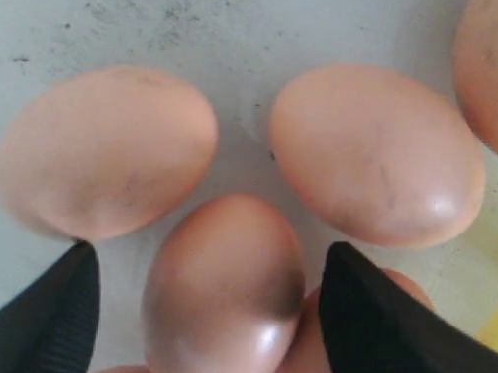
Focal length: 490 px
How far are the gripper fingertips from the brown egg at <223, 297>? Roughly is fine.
5 millimetres
